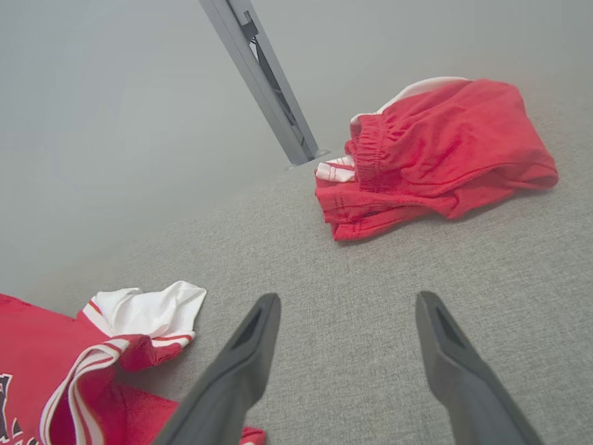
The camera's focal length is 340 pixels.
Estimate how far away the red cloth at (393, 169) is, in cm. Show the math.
True size: about 15.1 cm
Endpoints: (316, 195), (531, 124)
Size in the image = sqrt((531 - 316)^2 + (195 - 124)^2) = 226 px
Distance from the camera = focal length * true size / size in the image = 340 * 15.1 / 226 = 22.7 cm
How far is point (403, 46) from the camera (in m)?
0.588
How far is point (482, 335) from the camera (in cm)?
17.2
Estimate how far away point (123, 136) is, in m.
0.646
